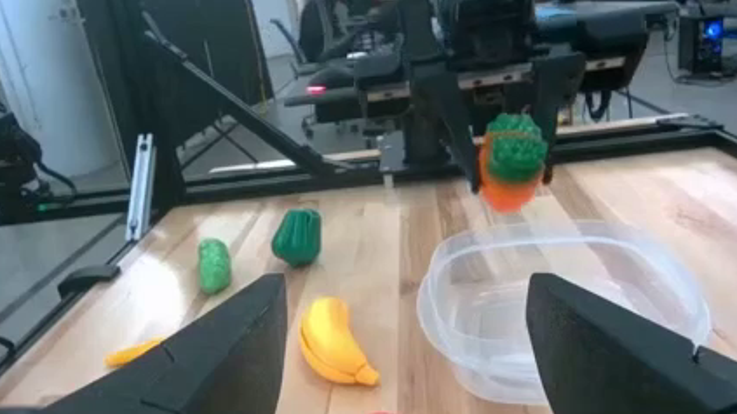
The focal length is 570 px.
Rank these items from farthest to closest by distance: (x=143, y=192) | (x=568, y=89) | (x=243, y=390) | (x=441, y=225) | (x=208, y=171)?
(x=208, y=171)
(x=143, y=192)
(x=441, y=225)
(x=568, y=89)
(x=243, y=390)

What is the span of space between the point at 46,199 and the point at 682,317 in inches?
32.07

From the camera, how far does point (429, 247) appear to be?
564mm

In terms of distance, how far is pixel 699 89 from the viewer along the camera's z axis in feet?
13.794

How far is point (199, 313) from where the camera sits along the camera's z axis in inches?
19.67

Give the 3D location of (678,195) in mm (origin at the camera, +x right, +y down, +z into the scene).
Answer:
(324, -12, 597)

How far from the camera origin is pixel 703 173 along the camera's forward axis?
25.54 inches

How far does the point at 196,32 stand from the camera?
4071mm

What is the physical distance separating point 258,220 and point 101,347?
0.265 meters

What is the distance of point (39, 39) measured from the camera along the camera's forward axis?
3.643 metres

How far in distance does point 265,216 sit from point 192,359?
644mm

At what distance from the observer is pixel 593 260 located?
0.495 m

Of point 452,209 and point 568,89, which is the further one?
point 452,209

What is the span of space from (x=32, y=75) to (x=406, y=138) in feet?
12.310

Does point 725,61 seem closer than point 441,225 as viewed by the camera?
No

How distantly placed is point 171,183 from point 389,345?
48.0cm

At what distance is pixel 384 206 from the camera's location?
683 millimetres

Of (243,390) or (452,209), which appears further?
(452,209)

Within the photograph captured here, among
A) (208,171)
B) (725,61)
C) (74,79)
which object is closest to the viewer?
(208,171)

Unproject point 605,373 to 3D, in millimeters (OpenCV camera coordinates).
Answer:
(33, 23, 80)

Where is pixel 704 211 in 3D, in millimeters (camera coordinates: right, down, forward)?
(329, 4, 558)

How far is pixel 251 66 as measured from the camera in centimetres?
462.7

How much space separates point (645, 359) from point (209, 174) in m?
0.827
